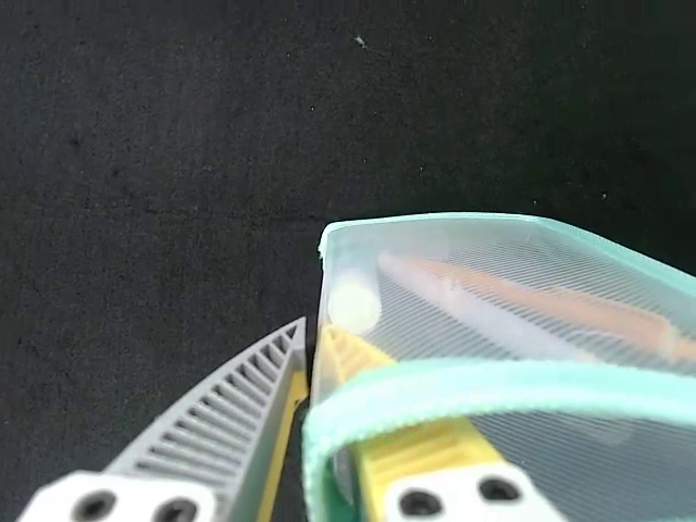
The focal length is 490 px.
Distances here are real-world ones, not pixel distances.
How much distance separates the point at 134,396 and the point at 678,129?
0.999 feet

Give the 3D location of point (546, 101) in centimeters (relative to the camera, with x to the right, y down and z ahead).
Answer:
(10.4, -7.6, 24.6)

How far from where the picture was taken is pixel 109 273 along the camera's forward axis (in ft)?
0.822

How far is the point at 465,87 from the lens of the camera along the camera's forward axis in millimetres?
246

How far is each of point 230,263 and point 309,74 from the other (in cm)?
10.2

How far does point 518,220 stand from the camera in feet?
0.795

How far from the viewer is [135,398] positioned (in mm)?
253

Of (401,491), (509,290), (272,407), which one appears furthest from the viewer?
(509,290)

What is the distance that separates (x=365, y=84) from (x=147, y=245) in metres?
0.136

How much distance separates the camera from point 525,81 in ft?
0.806

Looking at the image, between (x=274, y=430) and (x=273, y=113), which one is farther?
(x=273, y=113)

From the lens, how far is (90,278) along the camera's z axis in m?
0.251

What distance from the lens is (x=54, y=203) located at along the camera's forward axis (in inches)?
9.83

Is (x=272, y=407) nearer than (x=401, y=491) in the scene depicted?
No

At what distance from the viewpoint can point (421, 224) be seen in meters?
0.241

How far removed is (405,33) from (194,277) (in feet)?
0.529

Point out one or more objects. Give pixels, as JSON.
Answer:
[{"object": "pouch", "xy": [522, 314]}]

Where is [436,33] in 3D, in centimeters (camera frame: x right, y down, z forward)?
(5.0, -10.9, 24.6)
